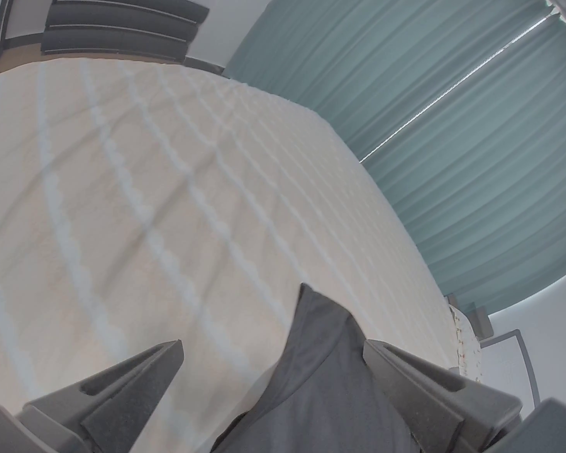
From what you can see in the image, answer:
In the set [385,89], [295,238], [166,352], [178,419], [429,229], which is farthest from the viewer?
[429,229]

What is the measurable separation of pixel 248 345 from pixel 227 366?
1.21 inches

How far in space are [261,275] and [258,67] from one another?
211.6 cm

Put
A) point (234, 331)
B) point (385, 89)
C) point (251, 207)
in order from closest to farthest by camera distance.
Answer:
point (234, 331) → point (251, 207) → point (385, 89)

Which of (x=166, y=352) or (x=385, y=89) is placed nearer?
(x=166, y=352)

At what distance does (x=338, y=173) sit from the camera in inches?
26.81

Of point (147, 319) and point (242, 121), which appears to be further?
point (242, 121)

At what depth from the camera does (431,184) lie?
4.104 feet

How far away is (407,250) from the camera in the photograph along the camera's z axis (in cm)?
86.4

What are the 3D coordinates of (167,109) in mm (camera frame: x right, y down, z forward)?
(-188, -201, 280)

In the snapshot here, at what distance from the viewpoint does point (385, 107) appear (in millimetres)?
1254

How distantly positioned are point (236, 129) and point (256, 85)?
1775 mm

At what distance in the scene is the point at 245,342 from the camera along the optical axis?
0.175m

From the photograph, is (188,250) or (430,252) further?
(430,252)

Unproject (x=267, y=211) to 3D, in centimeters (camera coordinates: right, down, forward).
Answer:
(-2.3, -2.3, 30.5)

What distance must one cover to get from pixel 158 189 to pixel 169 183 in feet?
0.057

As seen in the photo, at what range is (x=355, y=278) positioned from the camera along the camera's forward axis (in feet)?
1.240

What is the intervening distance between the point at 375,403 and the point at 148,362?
0.337 m

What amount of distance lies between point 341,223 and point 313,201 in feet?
0.314

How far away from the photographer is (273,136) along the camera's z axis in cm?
48.6

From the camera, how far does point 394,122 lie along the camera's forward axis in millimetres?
1256

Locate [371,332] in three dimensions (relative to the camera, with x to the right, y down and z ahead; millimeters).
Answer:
(166, 191, 321)

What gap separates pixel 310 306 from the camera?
242 millimetres
